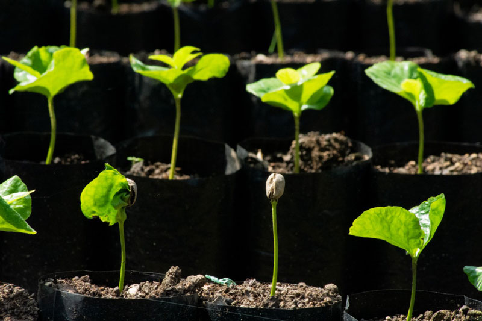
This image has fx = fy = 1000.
Measured end to end, the green stem @ x=275, y=247 is approximately 5.0 cm.
A grasp on the seedling sprout @ x=181, y=79 requires a jaw opening of about 6.1 cm.
The real-world length of the seedling sprout @ x=181, y=79 comes to approximately 8.7 cm.
A straight line from the seedling sprout @ x=181, y=79 to the black plant pot @ x=113, y=306 would be 18.9 cm long.
The true length of the pair of green leaves @ x=418, y=83, not its pixel size, is 6.5 cm.
